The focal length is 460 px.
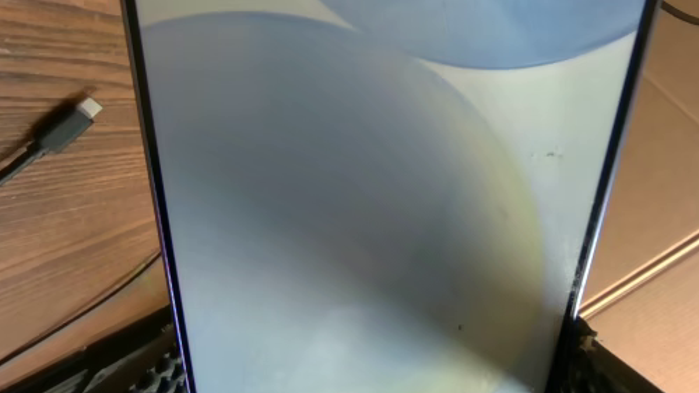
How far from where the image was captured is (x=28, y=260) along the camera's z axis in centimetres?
25.6

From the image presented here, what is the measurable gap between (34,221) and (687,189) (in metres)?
0.871

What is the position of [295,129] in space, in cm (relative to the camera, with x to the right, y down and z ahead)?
(-0.8, -1.0, 6.6)

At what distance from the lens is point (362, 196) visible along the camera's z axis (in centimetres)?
7.0

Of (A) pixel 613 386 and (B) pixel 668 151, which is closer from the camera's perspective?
(A) pixel 613 386

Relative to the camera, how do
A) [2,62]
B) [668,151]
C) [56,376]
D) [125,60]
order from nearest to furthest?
[2,62] < [125,60] < [56,376] < [668,151]

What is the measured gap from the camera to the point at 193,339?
80 millimetres

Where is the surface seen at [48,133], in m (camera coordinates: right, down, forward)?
(-0.125, -0.026, 0.188)

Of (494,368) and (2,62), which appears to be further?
(2,62)

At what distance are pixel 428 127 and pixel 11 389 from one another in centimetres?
45.7

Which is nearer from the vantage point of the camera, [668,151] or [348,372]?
[348,372]

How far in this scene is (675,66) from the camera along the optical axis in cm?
70.6

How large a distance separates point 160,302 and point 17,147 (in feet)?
1.078

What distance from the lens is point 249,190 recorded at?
0.069m

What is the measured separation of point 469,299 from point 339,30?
0.049 m

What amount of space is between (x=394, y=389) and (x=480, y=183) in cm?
4.4

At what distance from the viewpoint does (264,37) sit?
60mm

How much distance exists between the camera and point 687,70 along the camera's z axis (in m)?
0.700

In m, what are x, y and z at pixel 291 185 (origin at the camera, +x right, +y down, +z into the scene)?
(-0.009, -0.002, 0.069)

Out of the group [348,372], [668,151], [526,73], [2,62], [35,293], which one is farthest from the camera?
[668,151]

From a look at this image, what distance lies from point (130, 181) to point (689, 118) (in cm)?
81.2

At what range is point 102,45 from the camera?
0.179 metres

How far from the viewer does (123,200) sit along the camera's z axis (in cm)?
27.9
